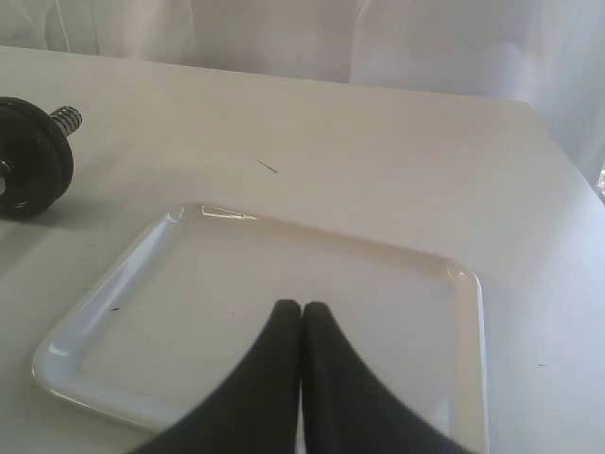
- When you look at this photo, can you tell me which of the two, pixel (x=230, y=295) or pixel (x=326, y=237), is positioned farther away from the camera that took it?
- Pixel (x=326, y=237).
- How far does the camera sit from the tray at (x=331, y=245)?
- 380 millimetres.
- how far away is pixel (x=520, y=270) from the camera in this shot
- 367 millimetres.
- Need the farther of pixel (x=267, y=45) and pixel (x=27, y=260) from the camera.
- Pixel (x=267, y=45).
